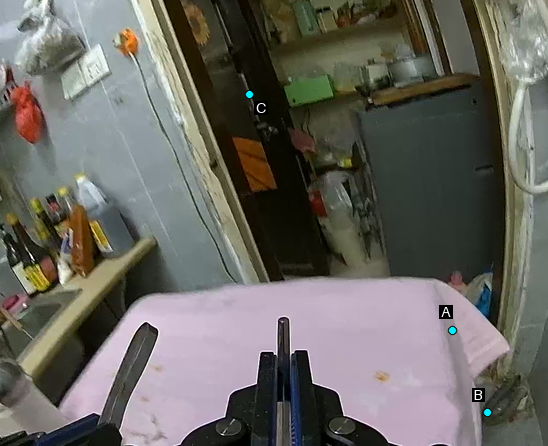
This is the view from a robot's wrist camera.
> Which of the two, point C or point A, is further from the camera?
Point C.
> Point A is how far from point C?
Around 1.41 meters.
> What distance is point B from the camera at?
Around 0.73 meters.
